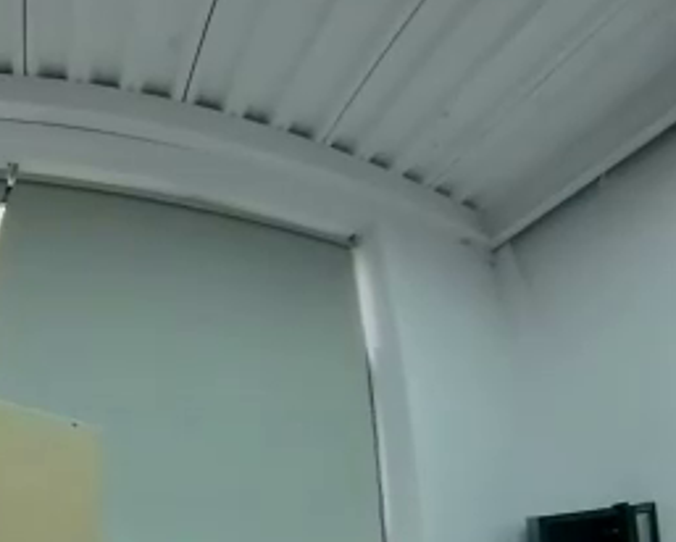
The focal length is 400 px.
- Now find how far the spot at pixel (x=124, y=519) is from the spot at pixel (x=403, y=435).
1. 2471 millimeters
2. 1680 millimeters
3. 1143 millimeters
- 3.
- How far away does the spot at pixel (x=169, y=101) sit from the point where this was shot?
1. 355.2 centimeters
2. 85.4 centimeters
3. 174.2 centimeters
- 3.
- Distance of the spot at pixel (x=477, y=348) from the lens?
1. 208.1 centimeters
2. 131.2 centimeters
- 1.
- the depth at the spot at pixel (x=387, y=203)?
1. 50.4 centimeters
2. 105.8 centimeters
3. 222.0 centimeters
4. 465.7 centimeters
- 3.
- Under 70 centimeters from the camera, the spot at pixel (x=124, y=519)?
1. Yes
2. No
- 2.
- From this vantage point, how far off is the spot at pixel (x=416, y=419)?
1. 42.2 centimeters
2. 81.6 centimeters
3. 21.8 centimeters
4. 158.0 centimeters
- 4.
